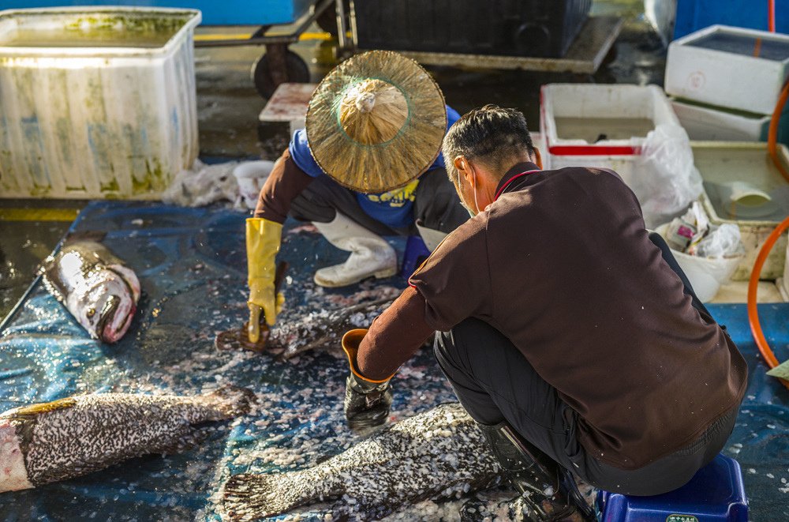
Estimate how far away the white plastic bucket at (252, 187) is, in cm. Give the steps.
Edges: (269, 160), (247, 209)
True size: about 29.9 cm
Size in pixels = sqrt((269 - 247)^2 + (209 - 160)^2) = 54 px
Focal length: about 770 px
Distance = focal length * true size / size in pixels = 770 * 29.9 / 54 = 426.4 cm
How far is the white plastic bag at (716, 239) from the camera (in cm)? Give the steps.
Edges: (688, 249), (741, 241)
True size: about 23.6 cm
Size in pixels = sqrt((741 - 688)^2 + (249 - 241)^2) = 54 px
Distance = focal length * true size / size in pixels = 770 * 23.6 / 54 = 336.5 cm
